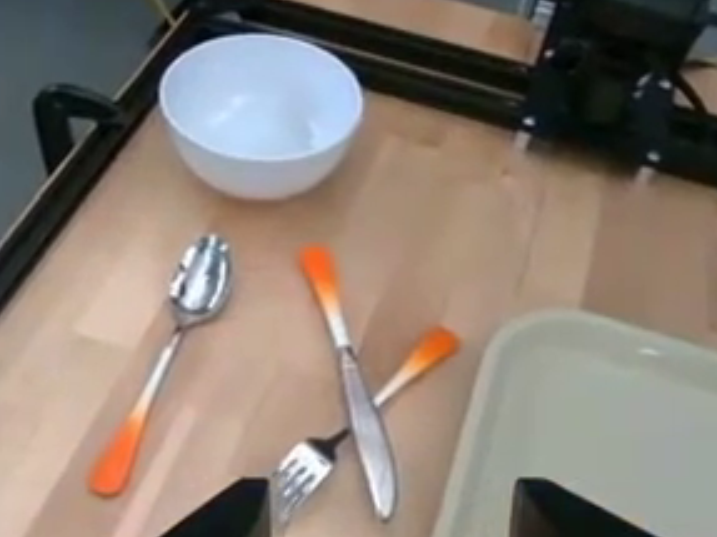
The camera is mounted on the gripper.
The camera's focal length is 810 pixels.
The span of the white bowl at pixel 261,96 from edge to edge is 14.6 centimetres.
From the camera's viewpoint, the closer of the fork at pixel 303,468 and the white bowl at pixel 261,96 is the fork.
